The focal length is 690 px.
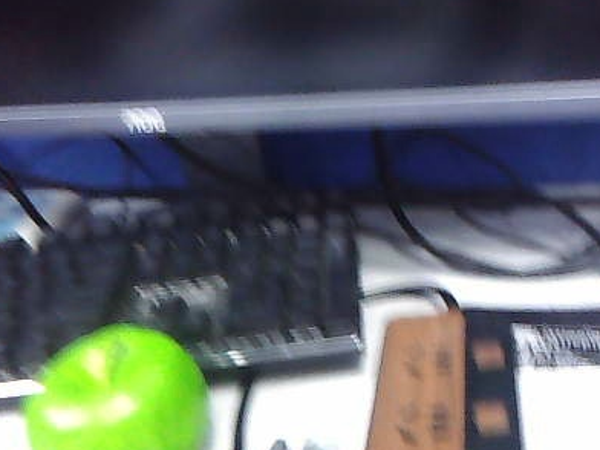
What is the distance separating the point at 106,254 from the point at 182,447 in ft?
0.58

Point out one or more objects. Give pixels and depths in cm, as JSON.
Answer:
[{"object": "wooden power strip", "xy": [435, 430], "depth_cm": 31.2}]

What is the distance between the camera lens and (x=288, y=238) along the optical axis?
44.7cm

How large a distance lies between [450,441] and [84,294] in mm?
242

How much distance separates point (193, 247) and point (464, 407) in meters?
0.21

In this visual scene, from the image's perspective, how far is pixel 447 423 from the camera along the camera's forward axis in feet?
1.03

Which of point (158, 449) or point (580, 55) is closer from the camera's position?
point (158, 449)

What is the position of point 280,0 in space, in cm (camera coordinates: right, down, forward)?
(-1.0, -12.0, 36.9)

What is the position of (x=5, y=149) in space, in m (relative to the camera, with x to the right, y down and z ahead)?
(-0.254, -0.067, 0.627)

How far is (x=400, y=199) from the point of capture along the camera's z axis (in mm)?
541

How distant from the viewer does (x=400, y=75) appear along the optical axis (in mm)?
374

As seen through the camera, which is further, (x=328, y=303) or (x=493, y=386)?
(x=328, y=303)

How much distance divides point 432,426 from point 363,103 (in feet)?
0.57

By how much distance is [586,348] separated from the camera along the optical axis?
37.9 cm

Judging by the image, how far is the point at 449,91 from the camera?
0.37 m

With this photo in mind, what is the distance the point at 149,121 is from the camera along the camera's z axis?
0.41m

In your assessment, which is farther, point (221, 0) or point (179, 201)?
point (179, 201)

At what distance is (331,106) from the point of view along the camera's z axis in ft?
1.27
